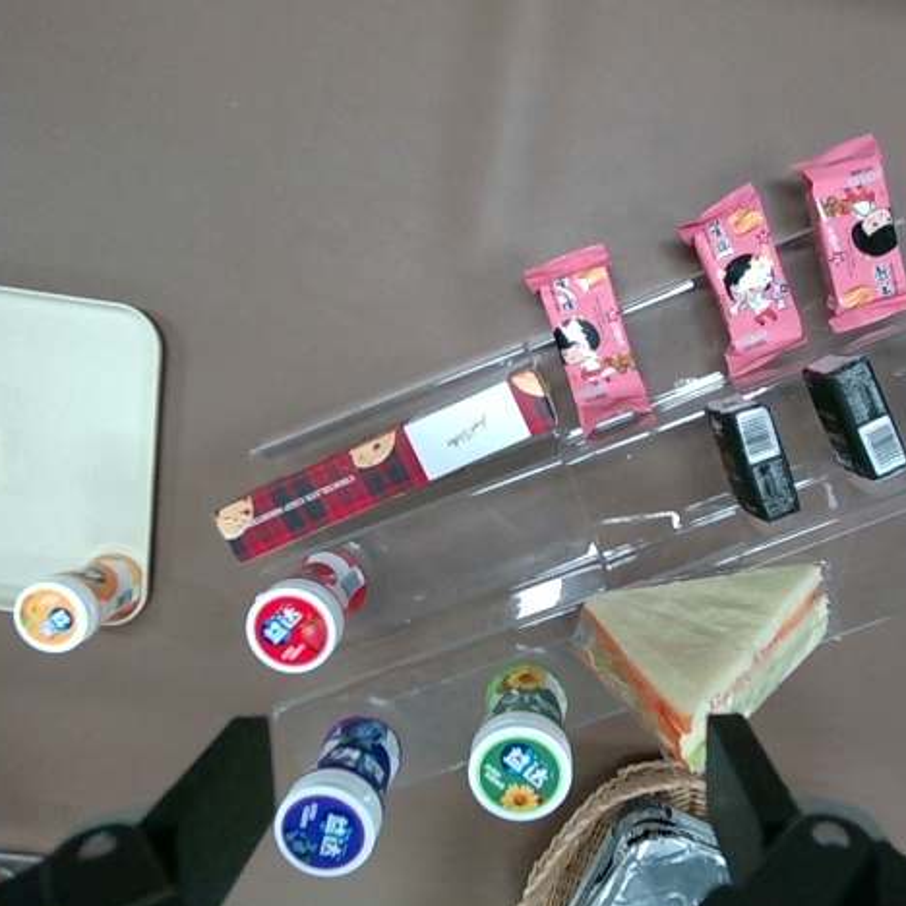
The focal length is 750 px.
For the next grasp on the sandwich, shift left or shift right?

Right.

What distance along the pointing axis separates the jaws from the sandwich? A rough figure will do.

23 cm.

